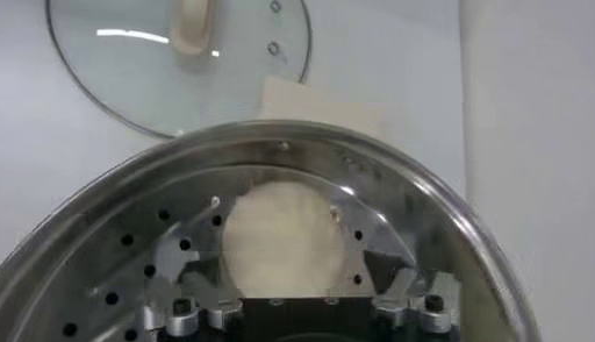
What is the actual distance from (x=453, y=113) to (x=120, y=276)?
18.70 inches

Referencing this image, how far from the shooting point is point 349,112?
1.557 ft

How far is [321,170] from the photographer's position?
0.834 feet

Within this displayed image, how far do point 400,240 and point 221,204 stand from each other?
0.13 meters

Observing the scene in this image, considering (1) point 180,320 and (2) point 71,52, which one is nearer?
(1) point 180,320

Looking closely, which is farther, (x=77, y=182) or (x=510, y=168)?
(x=510, y=168)

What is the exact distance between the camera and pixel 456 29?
57.6 cm

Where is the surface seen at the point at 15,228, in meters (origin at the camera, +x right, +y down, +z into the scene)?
(-0.249, 0.051, 0.322)

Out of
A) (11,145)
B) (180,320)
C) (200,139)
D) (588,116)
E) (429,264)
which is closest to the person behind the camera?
(180,320)

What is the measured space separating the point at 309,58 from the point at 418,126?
0.17 meters

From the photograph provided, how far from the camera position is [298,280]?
0.24 meters

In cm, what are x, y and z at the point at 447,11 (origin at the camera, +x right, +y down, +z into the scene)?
(22.1, -23.6, 57.7)

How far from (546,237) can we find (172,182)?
41.5 centimetres

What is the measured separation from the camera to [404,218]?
0.27 m

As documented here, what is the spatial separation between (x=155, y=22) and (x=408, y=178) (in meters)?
0.33

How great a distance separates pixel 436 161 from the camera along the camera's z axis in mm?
511

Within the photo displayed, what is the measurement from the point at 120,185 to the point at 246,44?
0.30 metres

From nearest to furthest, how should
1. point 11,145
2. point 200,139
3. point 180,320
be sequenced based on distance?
point 180,320
point 200,139
point 11,145

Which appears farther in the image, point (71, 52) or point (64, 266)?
point (71, 52)

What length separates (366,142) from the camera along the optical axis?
21.0 centimetres

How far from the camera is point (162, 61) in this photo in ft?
1.31

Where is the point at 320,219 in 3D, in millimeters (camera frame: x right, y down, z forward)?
(13, 28, 225)

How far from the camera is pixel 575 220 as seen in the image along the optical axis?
413 mm
